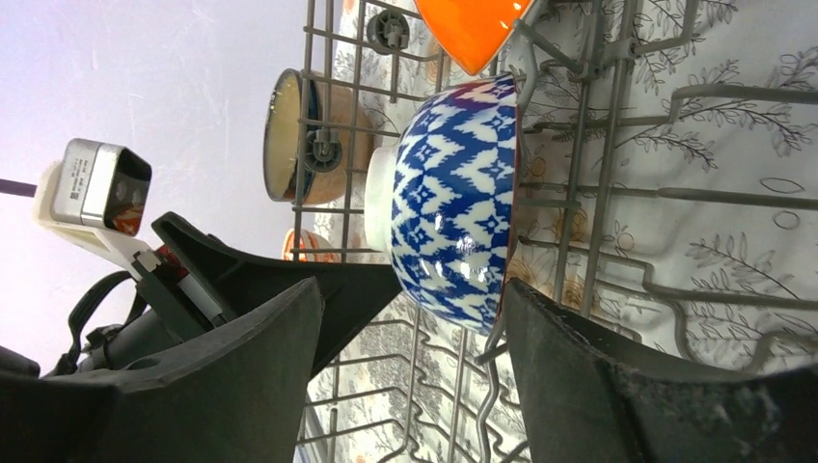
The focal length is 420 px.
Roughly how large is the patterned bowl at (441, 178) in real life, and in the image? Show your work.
Real size ≈ 8.8 cm
Edge pixels: (432, 311), (446, 90)
Size in pixels = √((446 - 432)² + (311 - 90)²) = 221 px
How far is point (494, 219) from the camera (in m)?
0.138
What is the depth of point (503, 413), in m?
0.243
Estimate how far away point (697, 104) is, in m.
0.153
